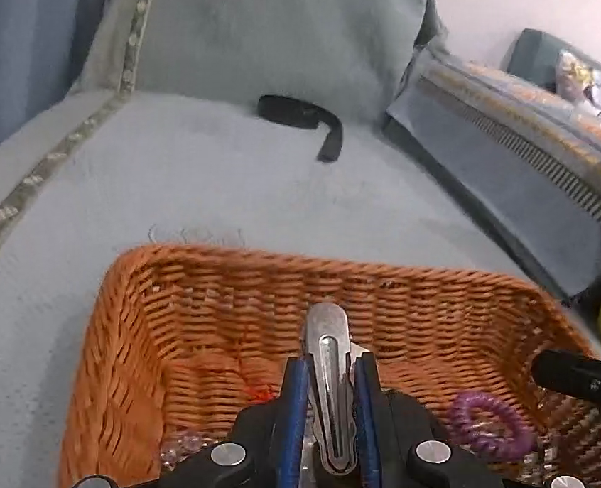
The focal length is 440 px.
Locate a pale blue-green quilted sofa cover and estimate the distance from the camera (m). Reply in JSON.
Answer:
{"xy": [64, 247], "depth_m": 0.321}

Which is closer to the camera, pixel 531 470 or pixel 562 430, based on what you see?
pixel 531 470

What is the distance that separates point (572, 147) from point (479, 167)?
0.616ft

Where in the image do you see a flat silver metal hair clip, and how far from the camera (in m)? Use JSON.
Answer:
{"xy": [328, 354], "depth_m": 0.127}

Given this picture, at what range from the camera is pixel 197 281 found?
0.243m

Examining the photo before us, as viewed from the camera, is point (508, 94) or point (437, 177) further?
point (437, 177)

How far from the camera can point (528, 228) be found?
1.826 ft

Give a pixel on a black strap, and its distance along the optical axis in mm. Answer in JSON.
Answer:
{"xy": [305, 119], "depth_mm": 907}

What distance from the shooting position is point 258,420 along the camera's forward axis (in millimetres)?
92

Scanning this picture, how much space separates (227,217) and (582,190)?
45.0cm

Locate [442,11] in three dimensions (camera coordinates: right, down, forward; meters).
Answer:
(0.412, -0.706, 1.135)

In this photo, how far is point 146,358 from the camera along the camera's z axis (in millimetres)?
209

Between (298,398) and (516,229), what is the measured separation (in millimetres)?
567

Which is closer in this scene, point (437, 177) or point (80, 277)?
point (80, 277)

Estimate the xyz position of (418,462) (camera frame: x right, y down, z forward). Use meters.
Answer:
(0.021, 0.040, 0.071)

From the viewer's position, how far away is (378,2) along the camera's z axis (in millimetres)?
961

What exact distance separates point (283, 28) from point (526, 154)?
63.2 centimetres

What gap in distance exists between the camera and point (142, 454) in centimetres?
16.3

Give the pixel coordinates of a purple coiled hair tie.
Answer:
(490, 425)

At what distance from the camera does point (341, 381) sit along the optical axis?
0.120 meters

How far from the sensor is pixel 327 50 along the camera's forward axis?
974 millimetres
